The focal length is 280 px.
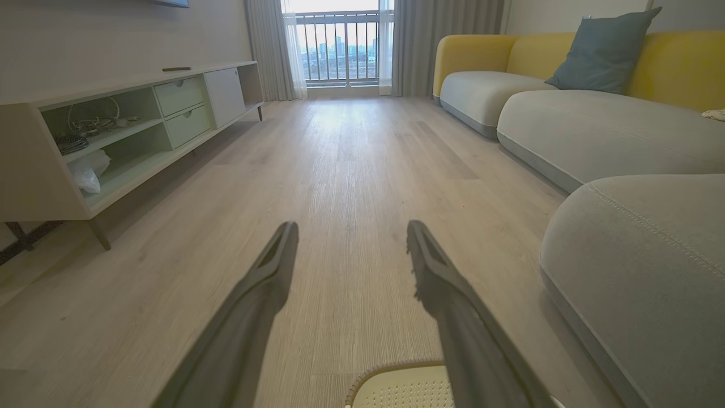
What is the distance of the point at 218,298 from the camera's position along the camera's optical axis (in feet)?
2.486

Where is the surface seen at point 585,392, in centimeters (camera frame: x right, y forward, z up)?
(43.6, 50.8, -38.0)

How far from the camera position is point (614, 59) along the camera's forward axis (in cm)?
140.2

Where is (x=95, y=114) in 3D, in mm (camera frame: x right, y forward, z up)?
(-1011, 1022, 313)

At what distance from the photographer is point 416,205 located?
1.159m

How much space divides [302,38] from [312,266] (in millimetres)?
3345

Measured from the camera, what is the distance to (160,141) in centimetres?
123.4

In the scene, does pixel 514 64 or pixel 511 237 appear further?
pixel 514 64

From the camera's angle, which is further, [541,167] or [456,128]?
[456,128]

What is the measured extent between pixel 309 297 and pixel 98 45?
5.042ft

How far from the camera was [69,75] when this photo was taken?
43.08 inches

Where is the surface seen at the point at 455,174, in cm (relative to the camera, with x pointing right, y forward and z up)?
(48.1, 140.5, 10.7)

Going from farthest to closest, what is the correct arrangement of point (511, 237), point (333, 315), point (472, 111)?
point (472, 111)
point (511, 237)
point (333, 315)

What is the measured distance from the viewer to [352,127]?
2260 mm

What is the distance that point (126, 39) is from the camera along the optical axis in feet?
4.586

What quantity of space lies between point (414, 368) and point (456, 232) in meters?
0.632

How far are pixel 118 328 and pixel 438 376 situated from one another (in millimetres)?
776

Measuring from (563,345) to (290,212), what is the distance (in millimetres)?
955

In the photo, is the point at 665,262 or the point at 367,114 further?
the point at 367,114

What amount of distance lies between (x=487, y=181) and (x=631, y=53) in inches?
40.51

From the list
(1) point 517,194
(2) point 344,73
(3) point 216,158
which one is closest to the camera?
(1) point 517,194

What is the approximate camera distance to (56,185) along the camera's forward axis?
748 mm

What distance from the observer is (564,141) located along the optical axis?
44.91 inches
